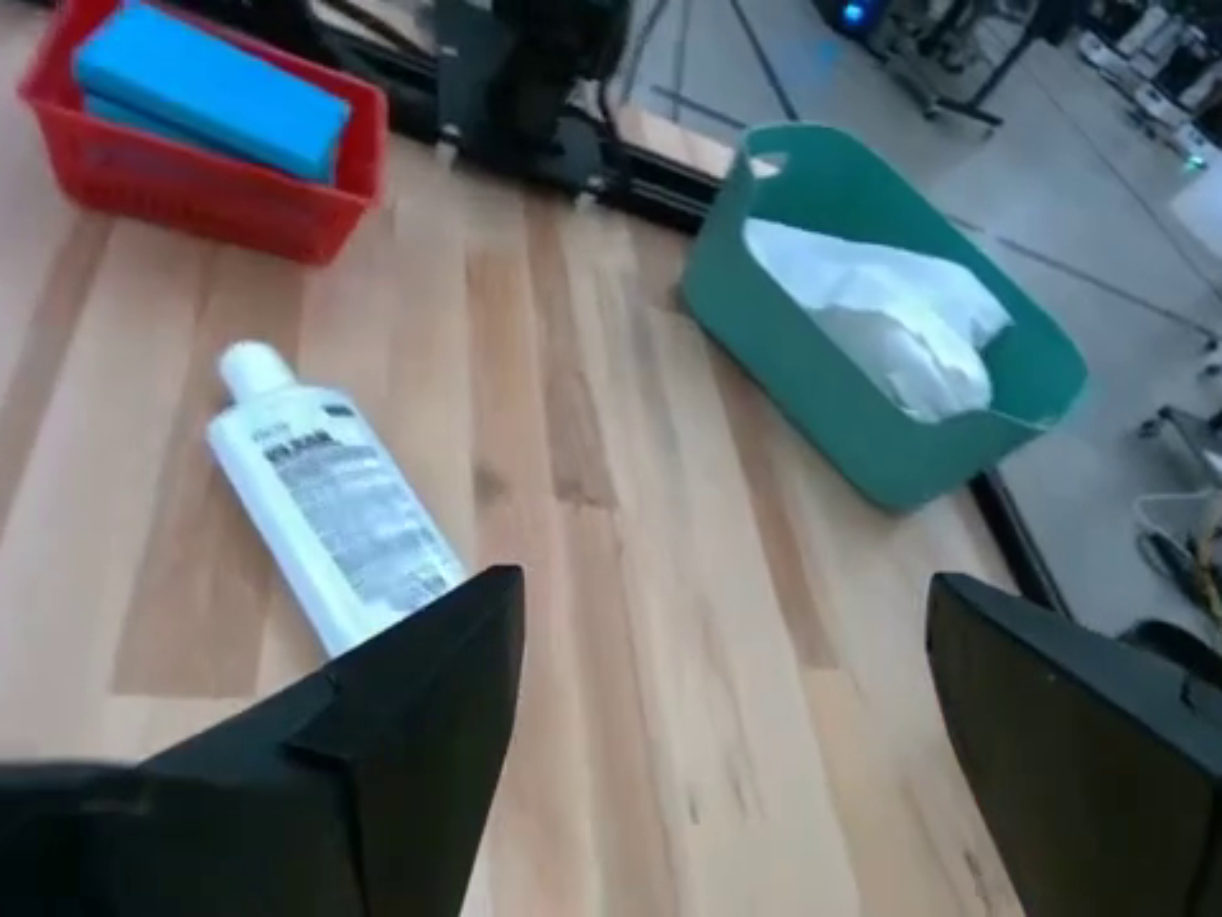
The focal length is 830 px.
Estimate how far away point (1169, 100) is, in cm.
544.6
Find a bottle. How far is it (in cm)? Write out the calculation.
Pixel: (370, 561)
Opposite edges: (252, 521), (381, 444)
Size in pixels = sqrt((381 - 252)**2 + (521 - 444)**2) = 150 px
Physical size ~ 6.2 cm
Depth = focal length * physical size / size in pixels = 830 * 6.2 / 150 = 34.3 cm
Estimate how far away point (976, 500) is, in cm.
64.1
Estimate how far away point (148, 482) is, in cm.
33.3
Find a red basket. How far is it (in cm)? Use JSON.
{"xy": [131, 174], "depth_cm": 38.5}
